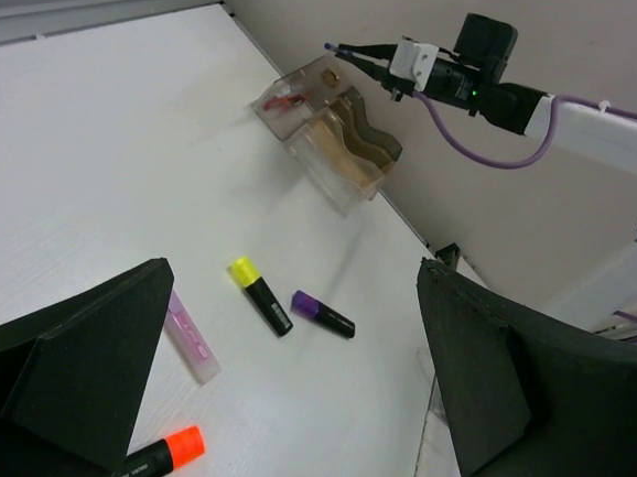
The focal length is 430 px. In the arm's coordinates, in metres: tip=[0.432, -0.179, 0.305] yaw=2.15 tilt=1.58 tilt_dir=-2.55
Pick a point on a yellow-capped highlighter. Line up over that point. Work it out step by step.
Yellow-capped highlighter: at (245, 274)
Where the gripper would land: (67, 439)
Gap right in the picture ≈ 0.131 m
Gap up in the picture ≈ 0.193 m
Picture right, in the arm's axes = (cos(yaw), sin(yaw)) = (cos(2.15), sin(2.15)) = (-0.547, 0.837)
Picture up, in the arm's axes = (-sin(yaw), cos(yaw)) = (-0.837, -0.547)
Move = gap right · picture right + gap up · picture up = 0.131 · (-0.547, 0.837) + 0.193 · (-0.837, -0.547) = (-0.233, 0.004) m
New position = tip + move = (0.432, -0.179) + (-0.233, 0.004) = (0.199, -0.175) m
Length of the move = √((-0.233)² + 0.004²) = 0.233 m
Lined up already (within 0.02 m)? 0.233 ≥ 0.02, so no
